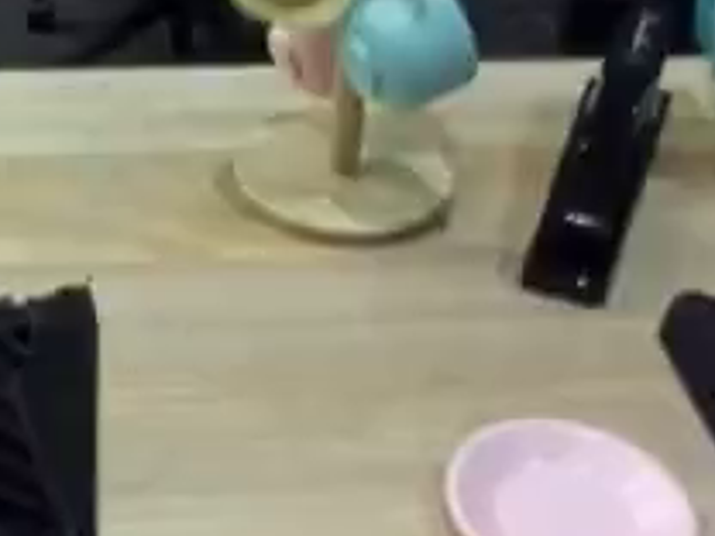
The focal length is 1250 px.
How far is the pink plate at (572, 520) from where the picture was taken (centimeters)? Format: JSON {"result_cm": 44.3}
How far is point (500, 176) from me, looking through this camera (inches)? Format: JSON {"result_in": 24.6}
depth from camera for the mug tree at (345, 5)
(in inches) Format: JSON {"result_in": 19.9}
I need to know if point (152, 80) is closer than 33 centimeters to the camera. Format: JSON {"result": false}
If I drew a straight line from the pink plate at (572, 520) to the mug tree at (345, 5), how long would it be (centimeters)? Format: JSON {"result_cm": 21.2}
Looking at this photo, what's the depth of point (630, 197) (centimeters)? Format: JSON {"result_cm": 57.0}
